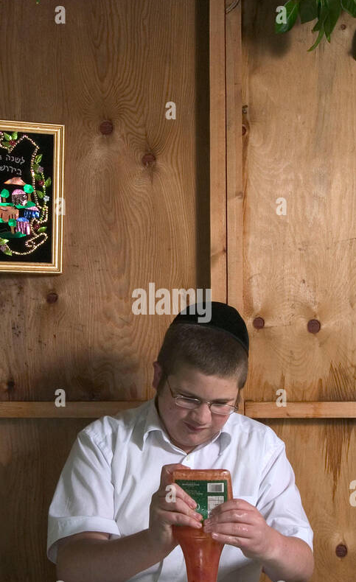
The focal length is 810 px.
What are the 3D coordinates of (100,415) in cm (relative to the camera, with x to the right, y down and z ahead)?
(-25, 40, 256)

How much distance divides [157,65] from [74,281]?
76 cm

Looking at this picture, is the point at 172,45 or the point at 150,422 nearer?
the point at 150,422

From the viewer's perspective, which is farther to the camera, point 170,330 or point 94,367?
point 94,367

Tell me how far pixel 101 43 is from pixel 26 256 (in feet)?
2.45

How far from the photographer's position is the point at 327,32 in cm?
255

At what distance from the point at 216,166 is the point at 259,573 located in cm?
127

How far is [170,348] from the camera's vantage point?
2161 mm

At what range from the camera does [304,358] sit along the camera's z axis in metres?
2.64

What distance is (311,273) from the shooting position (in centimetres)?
267

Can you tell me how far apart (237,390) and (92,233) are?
0.83 meters

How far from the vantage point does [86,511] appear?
6.74ft

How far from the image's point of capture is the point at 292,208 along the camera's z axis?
8.82 feet

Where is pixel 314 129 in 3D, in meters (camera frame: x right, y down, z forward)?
(0.45, -0.53, 2.72)

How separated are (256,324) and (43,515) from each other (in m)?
0.93

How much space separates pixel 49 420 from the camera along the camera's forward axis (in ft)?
8.53

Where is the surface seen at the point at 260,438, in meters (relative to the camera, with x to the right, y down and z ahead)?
(0.23, 0.42, 2.27)

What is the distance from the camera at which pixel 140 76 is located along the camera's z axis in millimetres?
2710

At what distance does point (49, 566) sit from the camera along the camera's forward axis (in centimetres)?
255

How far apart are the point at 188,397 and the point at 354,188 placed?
1.04 metres

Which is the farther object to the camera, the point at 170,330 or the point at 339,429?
the point at 339,429
